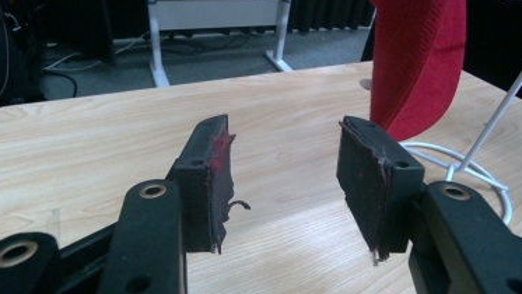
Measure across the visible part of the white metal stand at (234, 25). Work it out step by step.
Actual size: about 74.2 cm
Endpoints: (150, 25), (286, 25)
Size in pixels = 286 - 150 = 136 px
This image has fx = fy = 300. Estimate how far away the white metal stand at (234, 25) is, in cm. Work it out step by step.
Distance = focal length * actual size / size in pixels = 300 * 74.2 / 136 = 163.7 cm
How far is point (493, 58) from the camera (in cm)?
110.6
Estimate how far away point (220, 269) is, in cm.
23.1
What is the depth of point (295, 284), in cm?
22.7
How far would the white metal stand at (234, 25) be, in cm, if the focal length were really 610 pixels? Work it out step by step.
Distance = focal length * actual size / size in pixels = 610 * 74.2 / 136 = 332.8 cm
